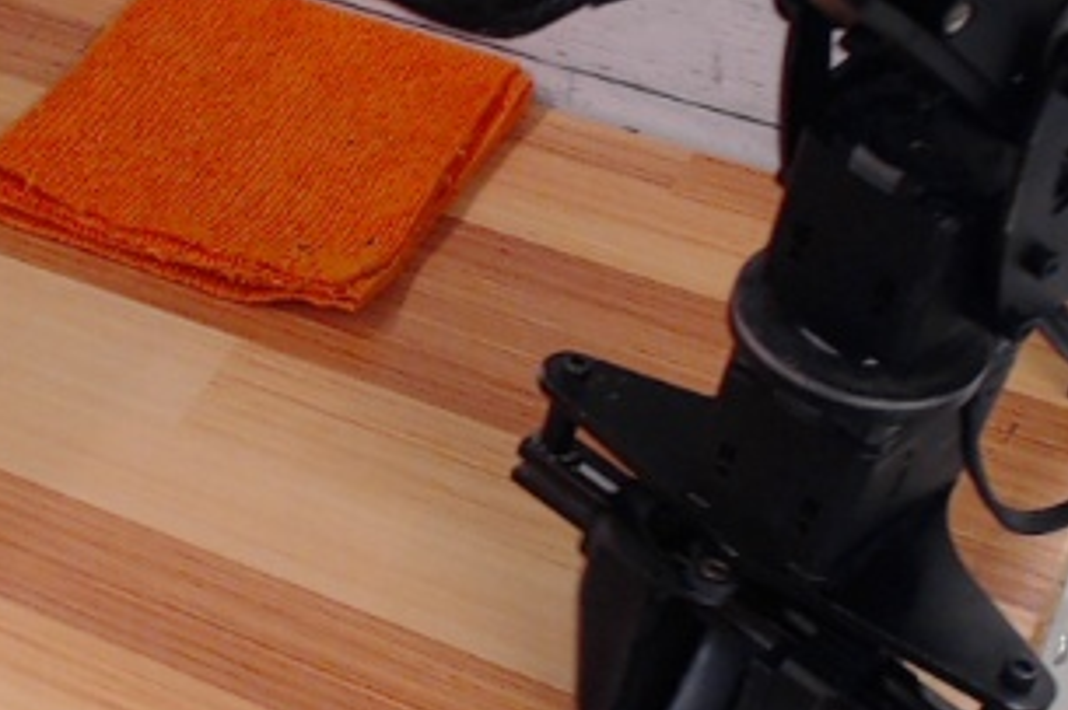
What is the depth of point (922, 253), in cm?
30.7
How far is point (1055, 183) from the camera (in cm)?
29.5
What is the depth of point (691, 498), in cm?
36.5
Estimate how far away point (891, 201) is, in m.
0.308
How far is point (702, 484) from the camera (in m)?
0.361
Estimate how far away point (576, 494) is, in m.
0.396
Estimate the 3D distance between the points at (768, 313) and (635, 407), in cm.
5.3
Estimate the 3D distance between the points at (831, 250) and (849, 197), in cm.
1.0
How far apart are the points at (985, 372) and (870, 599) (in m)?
0.042
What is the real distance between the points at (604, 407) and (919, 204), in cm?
9.0
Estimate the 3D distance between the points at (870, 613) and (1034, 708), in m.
0.029
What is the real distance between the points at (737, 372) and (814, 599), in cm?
4.1
